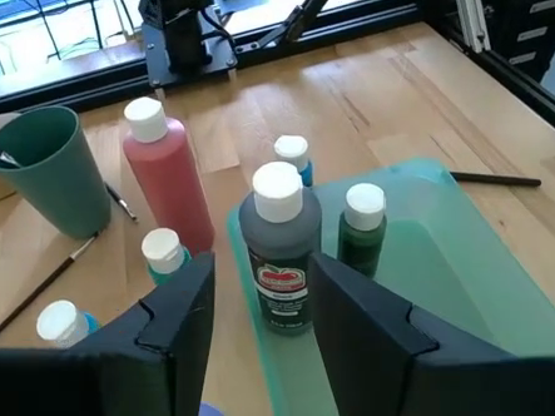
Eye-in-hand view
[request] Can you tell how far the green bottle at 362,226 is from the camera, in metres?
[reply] I'd estimate 0.286 m.
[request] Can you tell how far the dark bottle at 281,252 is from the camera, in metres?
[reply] I'd estimate 0.234 m.
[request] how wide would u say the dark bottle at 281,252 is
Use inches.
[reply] Maybe 1.7 in.
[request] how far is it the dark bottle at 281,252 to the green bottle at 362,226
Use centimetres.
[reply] Best guess: 8.5 cm.
